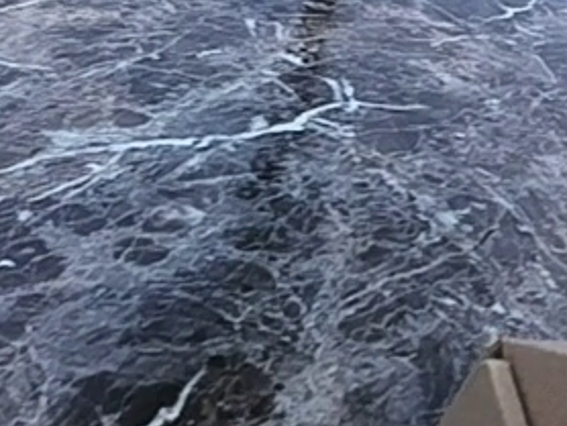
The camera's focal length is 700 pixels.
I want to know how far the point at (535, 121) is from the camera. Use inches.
The camera is 15.6 inches from the point at (535, 121).
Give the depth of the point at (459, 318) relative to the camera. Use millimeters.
Its depth is about 252 millimeters.
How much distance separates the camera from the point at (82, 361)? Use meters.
Roughly 0.202 meters from the viewpoint.
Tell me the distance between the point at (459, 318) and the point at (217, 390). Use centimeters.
My estimate is 9.8 centimeters.
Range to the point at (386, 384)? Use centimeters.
Estimated at 22.1 centimeters.
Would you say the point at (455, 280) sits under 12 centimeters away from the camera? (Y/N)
N.
